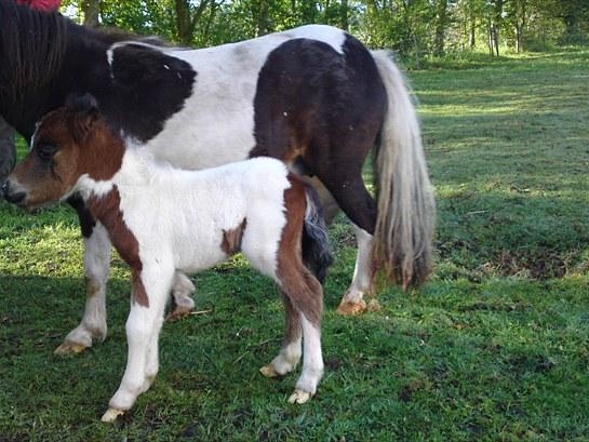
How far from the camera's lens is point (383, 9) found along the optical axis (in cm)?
2689

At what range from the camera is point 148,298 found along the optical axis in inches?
109

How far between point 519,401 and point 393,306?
124 cm

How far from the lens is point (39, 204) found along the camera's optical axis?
9.17 feet

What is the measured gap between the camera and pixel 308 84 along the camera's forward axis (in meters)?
3.60

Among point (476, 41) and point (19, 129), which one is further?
point (476, 41)

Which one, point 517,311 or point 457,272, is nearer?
point 517,311

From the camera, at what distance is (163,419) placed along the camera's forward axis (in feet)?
9.33

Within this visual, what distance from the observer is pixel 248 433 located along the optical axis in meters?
2.73

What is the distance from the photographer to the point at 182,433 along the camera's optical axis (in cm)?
276

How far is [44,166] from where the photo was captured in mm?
2724

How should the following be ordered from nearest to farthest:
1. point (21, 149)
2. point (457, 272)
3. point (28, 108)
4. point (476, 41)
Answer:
point (28, 108) < point (457, 272) < point (21, 149) < point (476, 41)

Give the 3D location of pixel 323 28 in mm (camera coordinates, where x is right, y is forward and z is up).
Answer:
(172, 3854, 1141)

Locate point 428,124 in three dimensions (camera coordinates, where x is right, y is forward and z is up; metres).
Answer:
(2.45, 11.98, 1.76)

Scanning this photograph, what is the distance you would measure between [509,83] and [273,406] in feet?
55.2

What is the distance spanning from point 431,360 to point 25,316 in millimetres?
2563

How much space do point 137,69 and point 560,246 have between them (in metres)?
3.50

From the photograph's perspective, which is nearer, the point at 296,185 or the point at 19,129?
the point at 296,185

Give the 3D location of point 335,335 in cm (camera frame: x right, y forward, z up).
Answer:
(23, 363, -64)

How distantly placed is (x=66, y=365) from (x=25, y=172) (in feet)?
3.83

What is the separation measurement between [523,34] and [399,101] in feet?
99.6

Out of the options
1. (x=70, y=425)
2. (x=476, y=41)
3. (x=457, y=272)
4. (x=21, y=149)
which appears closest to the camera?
(x=70, y=425)

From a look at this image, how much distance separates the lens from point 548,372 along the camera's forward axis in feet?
10.5
